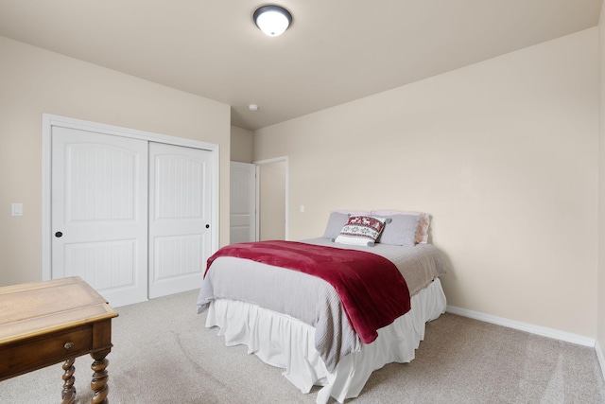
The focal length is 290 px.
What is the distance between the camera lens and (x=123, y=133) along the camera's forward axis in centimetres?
319

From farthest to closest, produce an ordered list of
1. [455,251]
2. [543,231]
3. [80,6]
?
[455,251] > [543,231] > [80,6]

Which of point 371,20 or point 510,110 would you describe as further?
point 510,110

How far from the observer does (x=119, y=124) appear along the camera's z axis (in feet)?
10.4

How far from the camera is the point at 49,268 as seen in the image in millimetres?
2738

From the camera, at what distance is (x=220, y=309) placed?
8.02ft

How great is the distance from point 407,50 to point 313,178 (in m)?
2.17

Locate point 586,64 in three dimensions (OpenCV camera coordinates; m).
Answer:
(2.34, -1.13, 2.35)

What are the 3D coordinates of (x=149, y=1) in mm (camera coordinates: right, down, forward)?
(-1103, -1448, 2064)

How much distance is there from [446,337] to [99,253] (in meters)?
3.51

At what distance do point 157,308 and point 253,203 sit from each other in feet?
8.65

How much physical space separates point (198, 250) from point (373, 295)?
281 centimetres

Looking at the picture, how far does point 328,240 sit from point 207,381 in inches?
73.4

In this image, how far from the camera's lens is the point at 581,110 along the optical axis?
93.2 inches

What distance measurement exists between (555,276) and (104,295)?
4387 millimetres

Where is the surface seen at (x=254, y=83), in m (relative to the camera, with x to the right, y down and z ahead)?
(-0.57, -1.41, 3.40)

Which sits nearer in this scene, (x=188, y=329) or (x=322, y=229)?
(x=188, y=329)

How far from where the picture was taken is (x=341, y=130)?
13.3 ft

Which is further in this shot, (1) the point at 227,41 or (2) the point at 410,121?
(2) the point at 410,121

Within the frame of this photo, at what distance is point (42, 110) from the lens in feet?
8.84

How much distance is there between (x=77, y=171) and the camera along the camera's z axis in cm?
293

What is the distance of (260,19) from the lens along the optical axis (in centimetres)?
215

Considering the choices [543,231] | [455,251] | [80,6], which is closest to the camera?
[80,6]
